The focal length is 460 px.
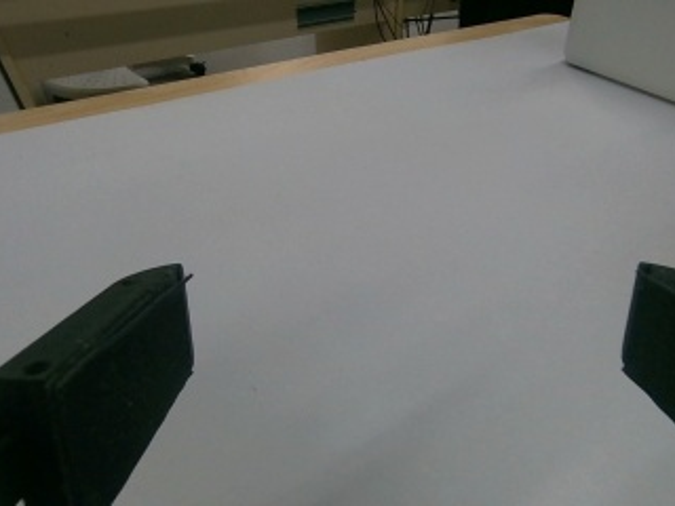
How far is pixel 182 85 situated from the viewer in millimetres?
449

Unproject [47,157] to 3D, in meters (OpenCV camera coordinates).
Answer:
(-0.193, -0.064, 0.312)

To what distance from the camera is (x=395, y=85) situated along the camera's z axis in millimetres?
400

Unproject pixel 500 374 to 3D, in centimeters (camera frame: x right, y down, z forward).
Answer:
(6.5, 4.8, 17.8)

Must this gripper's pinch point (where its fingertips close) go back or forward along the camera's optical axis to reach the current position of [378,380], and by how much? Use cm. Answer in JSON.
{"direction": "forward", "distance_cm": 6.5}

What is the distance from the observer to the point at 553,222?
0.819 feet

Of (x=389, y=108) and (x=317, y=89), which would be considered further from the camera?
(x=317, y=89)

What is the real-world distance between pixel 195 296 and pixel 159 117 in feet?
0.667

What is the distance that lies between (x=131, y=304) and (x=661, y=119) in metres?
0.413

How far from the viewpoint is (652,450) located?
15.3cm

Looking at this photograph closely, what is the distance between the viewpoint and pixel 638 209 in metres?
0.257

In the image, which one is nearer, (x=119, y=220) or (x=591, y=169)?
(x=119, y=220)

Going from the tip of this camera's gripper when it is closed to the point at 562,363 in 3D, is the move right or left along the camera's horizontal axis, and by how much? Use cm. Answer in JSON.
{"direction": "right", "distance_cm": 7.6}

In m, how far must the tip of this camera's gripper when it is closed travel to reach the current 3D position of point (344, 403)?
0.076

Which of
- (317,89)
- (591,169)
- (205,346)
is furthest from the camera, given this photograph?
(317,89)

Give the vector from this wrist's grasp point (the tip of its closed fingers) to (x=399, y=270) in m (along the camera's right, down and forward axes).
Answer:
(0.016, 0.001, 0.110)

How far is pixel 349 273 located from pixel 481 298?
64 millimetres

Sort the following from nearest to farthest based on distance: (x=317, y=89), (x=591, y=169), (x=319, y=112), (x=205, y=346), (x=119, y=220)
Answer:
(x=205, y=346)
(x=119, y=220)
(x=591, y=169)
(x=319, y=112)
(x=317, y=89)

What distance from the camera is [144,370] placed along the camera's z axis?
2.99 inches

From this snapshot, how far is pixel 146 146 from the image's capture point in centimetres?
32.1

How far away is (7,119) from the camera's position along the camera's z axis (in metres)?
0.397

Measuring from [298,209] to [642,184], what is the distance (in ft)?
0.705

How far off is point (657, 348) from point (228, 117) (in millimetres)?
331

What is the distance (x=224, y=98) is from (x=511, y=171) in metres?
0.237

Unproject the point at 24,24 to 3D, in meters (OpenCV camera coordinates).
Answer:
(-0.748, -0.548, 1.125)

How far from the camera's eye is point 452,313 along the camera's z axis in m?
0.202

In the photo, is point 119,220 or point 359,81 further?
point 359,81
